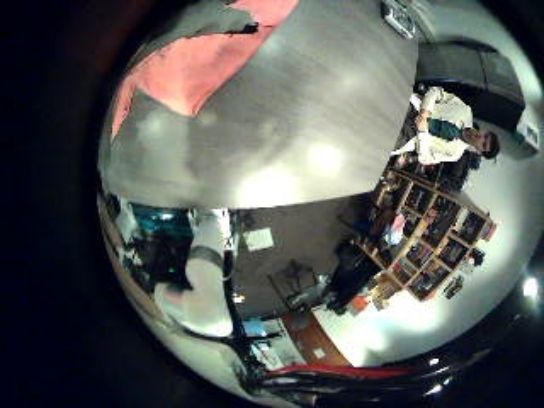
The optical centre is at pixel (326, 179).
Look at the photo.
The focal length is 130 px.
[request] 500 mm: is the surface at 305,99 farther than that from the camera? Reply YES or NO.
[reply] NO
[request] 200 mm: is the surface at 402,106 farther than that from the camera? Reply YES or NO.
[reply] YES
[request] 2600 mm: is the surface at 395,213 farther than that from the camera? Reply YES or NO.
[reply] NO
